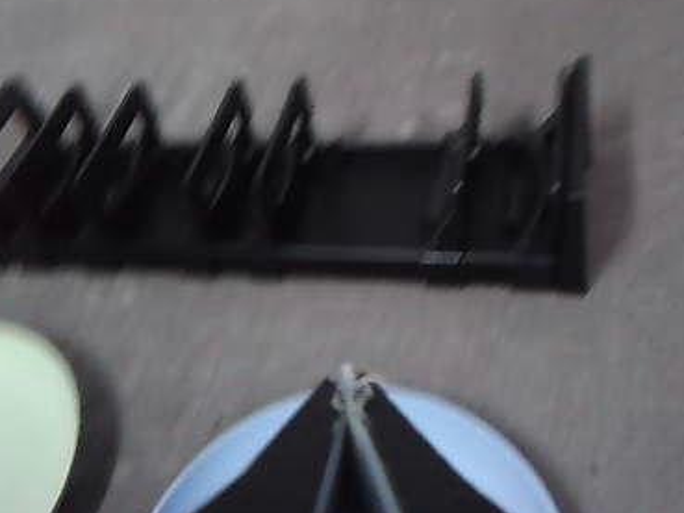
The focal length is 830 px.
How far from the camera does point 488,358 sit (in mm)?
450

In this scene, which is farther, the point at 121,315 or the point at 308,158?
the point at 308,158

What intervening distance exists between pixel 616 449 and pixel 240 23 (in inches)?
19.49

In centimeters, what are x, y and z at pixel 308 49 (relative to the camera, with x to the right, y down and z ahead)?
(-2.7, -17.1, 68.1)

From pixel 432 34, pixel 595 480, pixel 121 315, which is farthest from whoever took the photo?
pixel 432 34

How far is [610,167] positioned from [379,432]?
45.4cm

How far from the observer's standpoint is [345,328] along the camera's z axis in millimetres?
483

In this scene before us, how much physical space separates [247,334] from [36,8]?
0.502m

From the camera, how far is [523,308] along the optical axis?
467 millimetres

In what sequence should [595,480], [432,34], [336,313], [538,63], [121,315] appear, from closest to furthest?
[595,480] < [336,313] < [121,315] < [538,63] < [432,34]

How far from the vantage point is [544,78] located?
59.8cm

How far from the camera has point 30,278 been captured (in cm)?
56.5

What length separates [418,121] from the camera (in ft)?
1.951

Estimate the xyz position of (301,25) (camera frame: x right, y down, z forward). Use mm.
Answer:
(-35, -198, 711)

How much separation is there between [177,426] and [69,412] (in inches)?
2.37

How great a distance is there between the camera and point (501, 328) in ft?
1.515

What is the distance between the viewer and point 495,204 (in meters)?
0.508

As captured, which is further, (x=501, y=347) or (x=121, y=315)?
(x=121, y=315)

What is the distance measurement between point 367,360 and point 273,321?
67 mm

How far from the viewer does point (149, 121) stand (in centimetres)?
58.3

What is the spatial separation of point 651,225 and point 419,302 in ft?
0.472

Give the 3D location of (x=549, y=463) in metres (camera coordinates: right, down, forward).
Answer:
(0.100, 0.100, 0.404)

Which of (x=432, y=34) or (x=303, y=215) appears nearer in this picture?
(x=303, y=215)
